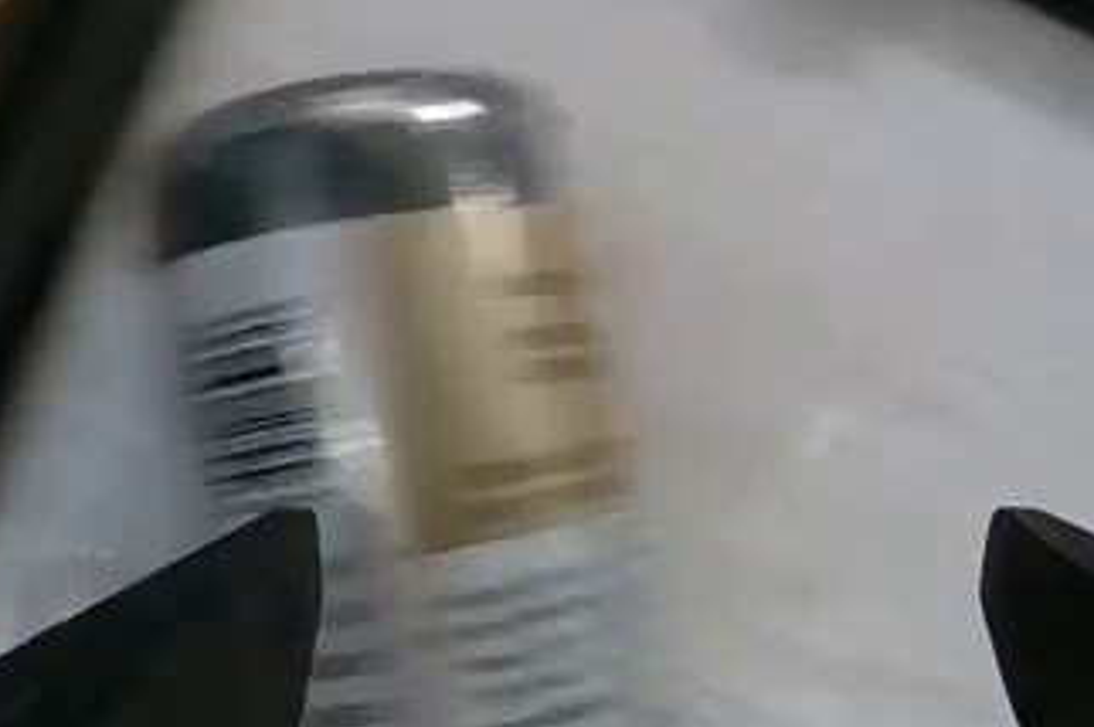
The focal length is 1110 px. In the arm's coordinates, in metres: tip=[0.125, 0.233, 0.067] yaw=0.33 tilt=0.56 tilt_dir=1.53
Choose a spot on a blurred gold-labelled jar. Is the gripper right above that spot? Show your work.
Blurred gold-labelled jar: at (443, 463)
Where the gripper would land: (617, 564)
Error right in the picture ~ -0.020 m
Error up in the picture ~ 0.011 m
Picture right, in the arm's axes = (cos(yaw), sin(yaw)) = (cos(0.33), sin(0.33)) = (0.946, 0.324)
Picture up, in the arm's axes = (-sin(yaw), cos(yaw)) = (-0.324, 0.946)
Move = error right * picture right + error up * picture up = -0.020 * (0.946, 0.324) + 0.011 * (-0.324, 0.946) = (-0.022, 0.004) m
Goal = tip + move = (0.125, 0.233) + (-0.022, 0.004) = (0.103, 0.237) m
Distance to move = sqrt((-0.022)**2 + 0.004**2) = 0.022 m
Lined up (within 0.02 m)? 0.022 >= 0.02, so no
